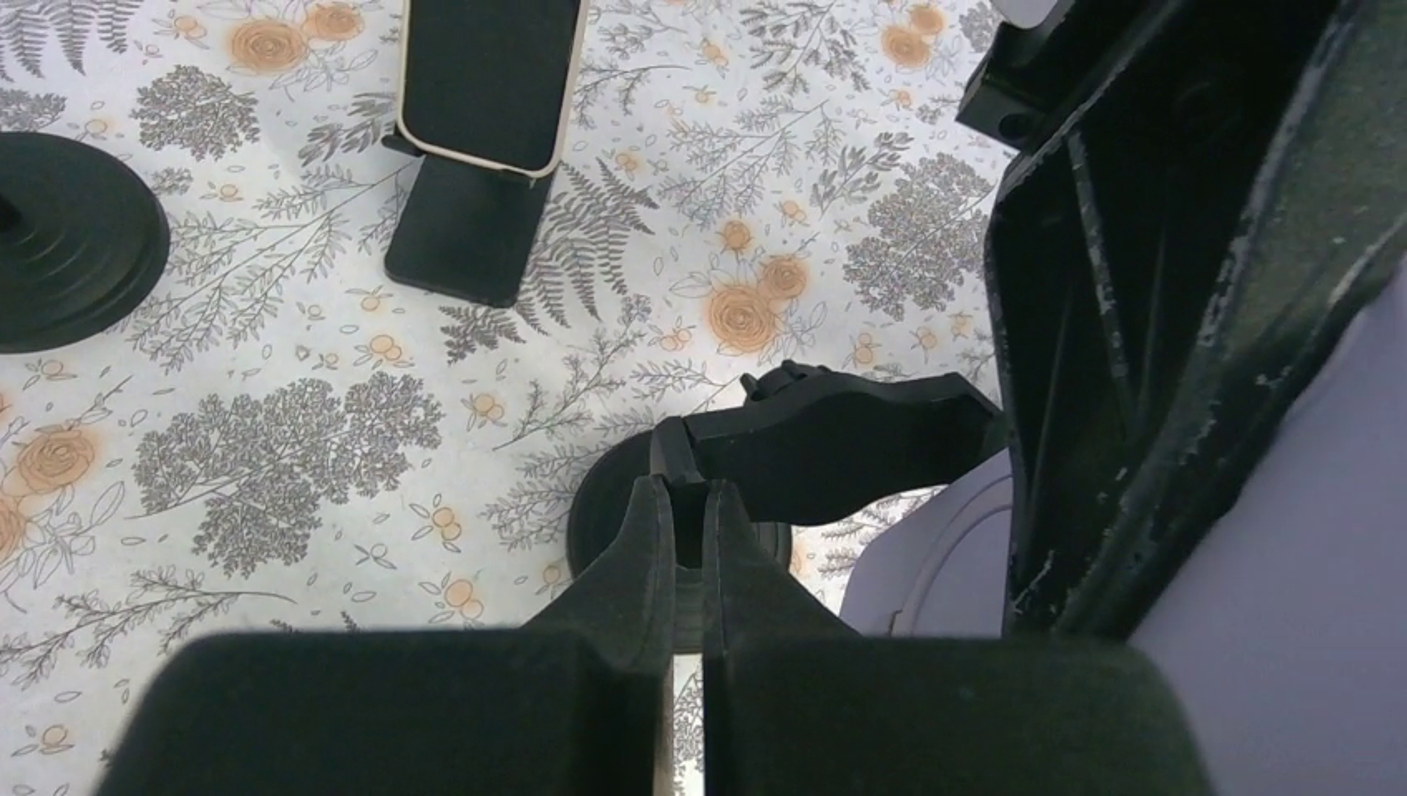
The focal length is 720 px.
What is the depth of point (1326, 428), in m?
0.072
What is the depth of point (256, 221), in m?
0.368
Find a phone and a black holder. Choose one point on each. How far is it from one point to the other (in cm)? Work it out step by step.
Phone: pixel (490, 50), depth ≈ 31.0 cm
Black holder: pixel (85, 236), depth ≈ 33.1 cm
Gap across the image ≈ 21.1 cm
Depth gap = 33.1 - 31.0 = 2.1 cm
Total distance = √(gap across the image² + depth gap²) = √(21.1² + 2.1²) = 21.2 cm
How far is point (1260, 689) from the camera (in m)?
0.068
